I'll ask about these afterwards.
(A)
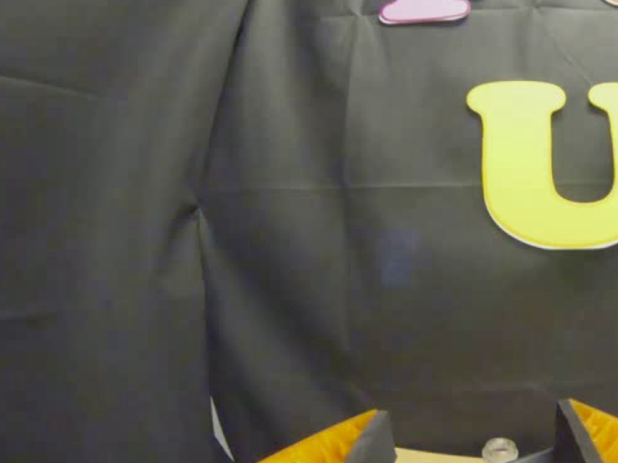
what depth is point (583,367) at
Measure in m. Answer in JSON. {"estimate_m": 0.525}
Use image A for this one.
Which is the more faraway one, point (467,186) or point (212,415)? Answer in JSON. {"estimate": "point (212,415)"}
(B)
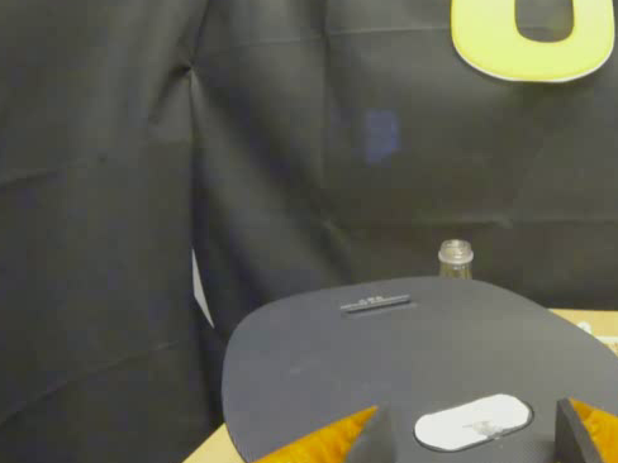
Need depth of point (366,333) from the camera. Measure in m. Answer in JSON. {"estimate_m": 0.238}
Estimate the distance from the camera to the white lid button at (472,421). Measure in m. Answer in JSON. {"estimate_m": 0.149}
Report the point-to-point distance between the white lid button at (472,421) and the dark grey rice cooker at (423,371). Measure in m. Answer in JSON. {"estimate_m": 0.047}
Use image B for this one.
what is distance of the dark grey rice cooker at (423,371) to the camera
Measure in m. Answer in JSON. {"estimate_m": 0.193}
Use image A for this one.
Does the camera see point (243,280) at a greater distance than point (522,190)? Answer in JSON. {"estimate": true}
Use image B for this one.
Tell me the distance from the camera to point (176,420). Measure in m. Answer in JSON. {"estimate_m": 0.828}
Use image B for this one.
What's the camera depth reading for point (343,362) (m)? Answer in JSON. {"estimate_m": 0.213}
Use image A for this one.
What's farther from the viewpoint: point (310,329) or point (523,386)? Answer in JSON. {"estimate": "point (310,329)"}
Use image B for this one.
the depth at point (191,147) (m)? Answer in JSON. {"estimate_m": 0.887}
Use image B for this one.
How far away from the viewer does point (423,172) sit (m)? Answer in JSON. {"estimate_m": 0.704}
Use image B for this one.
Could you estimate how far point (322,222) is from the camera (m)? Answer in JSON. {"estimate_m": 0.819}
